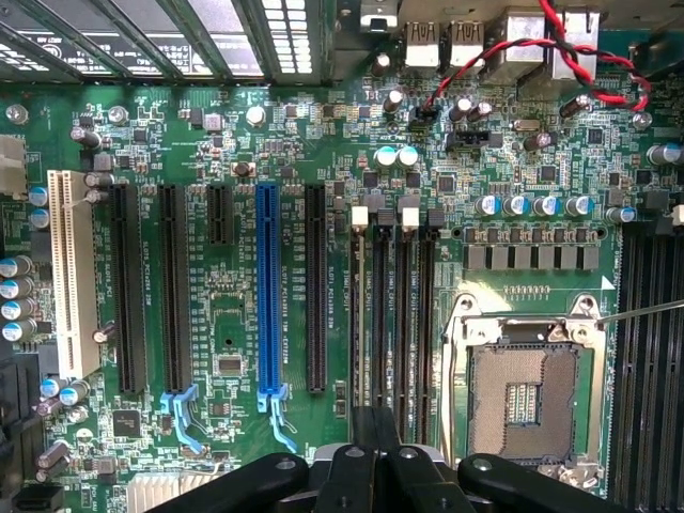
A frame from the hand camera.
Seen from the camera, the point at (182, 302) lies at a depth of 18.5 centimeters.
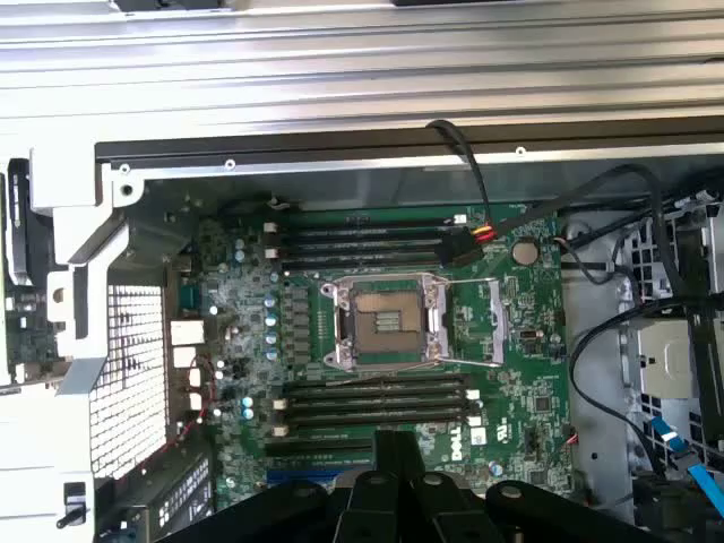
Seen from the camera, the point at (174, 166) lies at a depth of 21.2 centimeters.
